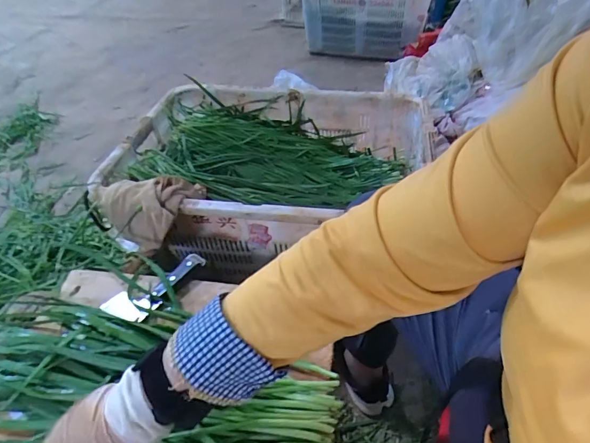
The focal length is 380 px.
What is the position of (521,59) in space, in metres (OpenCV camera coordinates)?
(0.724, -0.517, 1.161)

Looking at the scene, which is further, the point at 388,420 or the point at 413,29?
the point at 413,29

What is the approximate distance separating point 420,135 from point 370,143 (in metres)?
0.240

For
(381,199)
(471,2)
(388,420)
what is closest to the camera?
(381,199)

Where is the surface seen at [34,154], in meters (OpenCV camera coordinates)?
(-0.966, -0.249, 1.476)

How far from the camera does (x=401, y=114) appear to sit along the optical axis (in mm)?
998

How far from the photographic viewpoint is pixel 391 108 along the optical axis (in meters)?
0.995

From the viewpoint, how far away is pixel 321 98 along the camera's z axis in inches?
40.54

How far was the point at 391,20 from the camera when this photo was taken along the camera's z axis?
87.88 inches

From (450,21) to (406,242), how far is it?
1.648 meters

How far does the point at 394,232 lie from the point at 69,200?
132.5cm

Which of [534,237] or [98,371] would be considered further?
[98,371]

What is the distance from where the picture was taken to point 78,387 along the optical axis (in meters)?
0.446

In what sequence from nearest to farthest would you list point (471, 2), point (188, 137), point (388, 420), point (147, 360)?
point (147, 360) → point (388, 420) → point (188, 137) → point (471, 2)

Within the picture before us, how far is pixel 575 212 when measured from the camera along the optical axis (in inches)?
6.84

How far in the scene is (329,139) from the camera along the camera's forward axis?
3.579 feet

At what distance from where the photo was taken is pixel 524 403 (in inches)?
8.25

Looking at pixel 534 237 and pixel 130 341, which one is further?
pixel 130 341

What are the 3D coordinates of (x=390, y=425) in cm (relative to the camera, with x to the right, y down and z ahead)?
(19.0, 40.1, 73.4)

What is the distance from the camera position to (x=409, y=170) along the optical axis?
934 millimetres

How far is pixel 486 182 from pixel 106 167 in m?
0.751

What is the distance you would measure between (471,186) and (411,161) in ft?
2.409

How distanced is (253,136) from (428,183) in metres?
0.774
